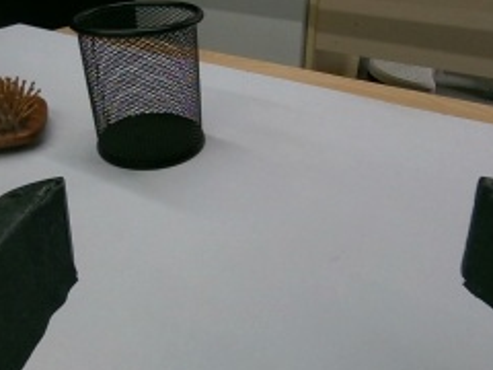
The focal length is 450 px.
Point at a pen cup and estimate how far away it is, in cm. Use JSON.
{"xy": [138, 35], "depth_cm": 27.3}
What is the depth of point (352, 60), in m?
1.86
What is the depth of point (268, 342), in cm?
19.6
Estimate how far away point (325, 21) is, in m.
1.47
